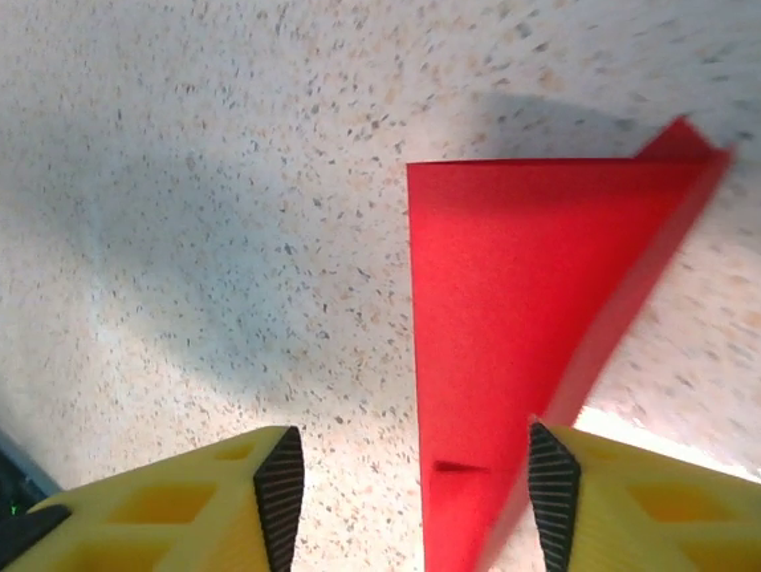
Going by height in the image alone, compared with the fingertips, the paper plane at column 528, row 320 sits higher.
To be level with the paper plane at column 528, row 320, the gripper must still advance 7 cm.
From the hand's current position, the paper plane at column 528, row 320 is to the right.
